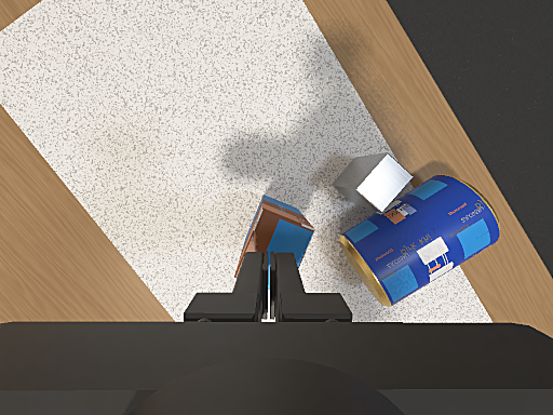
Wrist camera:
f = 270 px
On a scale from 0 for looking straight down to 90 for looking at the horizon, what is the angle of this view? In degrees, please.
8
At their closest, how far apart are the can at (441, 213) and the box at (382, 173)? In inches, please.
0.5
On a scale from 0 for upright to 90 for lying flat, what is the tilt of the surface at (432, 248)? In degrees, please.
83
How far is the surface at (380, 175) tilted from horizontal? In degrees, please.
0
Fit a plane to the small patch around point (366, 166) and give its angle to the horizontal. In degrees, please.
90
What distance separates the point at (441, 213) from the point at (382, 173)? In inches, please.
2.3
